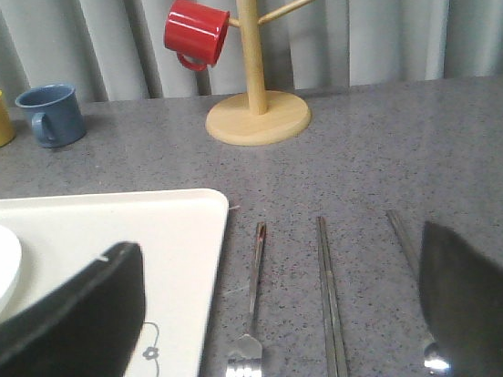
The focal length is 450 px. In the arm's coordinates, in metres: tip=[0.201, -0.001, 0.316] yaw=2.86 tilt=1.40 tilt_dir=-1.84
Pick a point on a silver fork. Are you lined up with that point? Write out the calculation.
Silver fork: at (245, 354)
Where the gripper would land, going straight down: below the image
Offset right in the image ≈ -0.053 m
Offset up in the image ≈ 0.124 m
Image right, in the arm's axes = (cos(yaw), sin(yaw)) = (cos(2.86), sin(2.86)) = (-0.961, 0.278)
Image up, in the arm's axes = (-sin(yaw), cos(yaw)) = (-0.278, -0.961)
Move = offset right · image right + offset up · image up = -0.053 · (-0.961, 0.278) + 0.124 · (-0.278, -0.961) = (0.016, -0.134) m
Target = tip + move = (0.201, -0.001) + (0.016, -0.134) = (0.217, -0.135) m
Distance to move = √(0.016² + (-0.134)²) = 0.135 m
Lined up (within 0.02 m)? 0.135 ≥ 0.02, so no
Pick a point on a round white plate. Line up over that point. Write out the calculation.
Round white plate: at (4, 249)
Where the gripper would land, going straight down: below the image
Offset right in the image ≈ -0.283 m
Offset up in the image ≈ 0.237 m
Image right, in the arm's axes = (cos(yaw), sin(yaw)) = (cos(2.86), sin(2.86)) = (-0.961, 0.278)
Image up, in the arm's axes = (-sin(yaw), cos(yaw)) = (-0.278, -0.961)
Move = offset right · image right + offset up · image up = -0.283 · (-0.961, 0.278) + 0.237 · (-0.278, -0.961) = (0.206, -0.306) m
Target = tip + move = (0.201, -0.001) + (0.206, -0.306) = (0.407, -0.307) m
Distance to move = √(0.206² + (-0.306)²) = 0.369 m
Lined up before the move (within 0.02 m)? 0.369 ≥ 0.02, so no
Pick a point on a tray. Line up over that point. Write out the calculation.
Tray: at (63, 231)
Where the gripper would land, going straight down: below the image
Offset right in the image ≈ -0.245 m
Offset up in the image ≈ 0.272 m
Image right, in the arm's axes = (cos(yaw), sin(yaw)) = (cos(2.86), sin(2.86)) = (-0.961, 0.278)
Image up, in the arm's axes = (-sin(yaw), cos(yaw)) = (-0.278, -0.961)
Move = offset right · image right + offset up · image up = -0.245 · (-0.961, 0.278) + 0.272 · (-0.278, -0.961) = (0.160, -0.330) m
Target = tip + move = (0.201, -0.001) + (0.160, -0.330) = (0.361, -0.331) m
Distance to move = √(0.160² + (-0.330)²) = 0.367 m
Lined up before the move (within 0.02 m)? 0.367 ≥ 0.02, so no
